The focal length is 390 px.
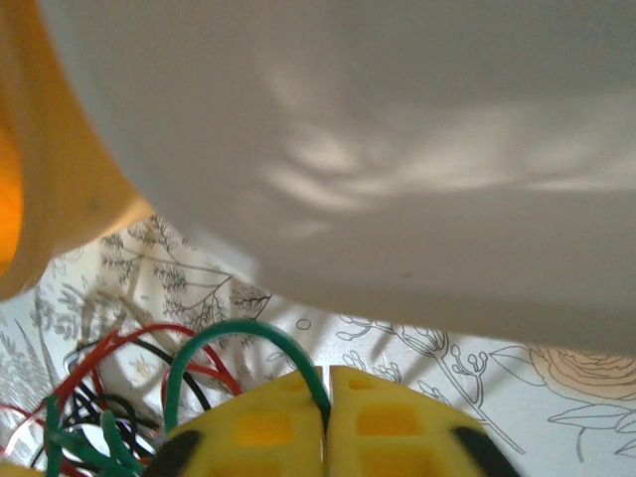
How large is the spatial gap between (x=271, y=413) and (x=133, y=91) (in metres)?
0.060

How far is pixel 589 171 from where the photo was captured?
8.9cm

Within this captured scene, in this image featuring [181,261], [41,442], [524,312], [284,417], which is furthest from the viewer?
[41,442]

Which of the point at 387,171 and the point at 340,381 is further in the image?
the point at 387,171

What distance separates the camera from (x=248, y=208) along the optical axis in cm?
6.2

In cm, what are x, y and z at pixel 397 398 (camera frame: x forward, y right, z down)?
(7.2, 1.4, 3.0)

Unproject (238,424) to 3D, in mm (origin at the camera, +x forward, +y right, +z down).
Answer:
(67, -14, 32)

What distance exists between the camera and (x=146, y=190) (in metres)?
0.060

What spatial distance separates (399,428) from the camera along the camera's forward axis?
7.3 centimetres

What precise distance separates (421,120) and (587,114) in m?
0.036

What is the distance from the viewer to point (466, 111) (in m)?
0.093

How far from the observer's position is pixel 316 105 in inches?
4.08

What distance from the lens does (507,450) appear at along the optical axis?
4.71 inches

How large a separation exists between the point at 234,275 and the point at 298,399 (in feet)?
0.267

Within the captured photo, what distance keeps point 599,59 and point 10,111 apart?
0.376 ft

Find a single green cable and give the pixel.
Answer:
(235, 327)

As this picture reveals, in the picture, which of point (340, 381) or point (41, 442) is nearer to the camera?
point (340, 381)

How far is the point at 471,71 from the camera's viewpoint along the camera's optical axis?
9.0 centimetres
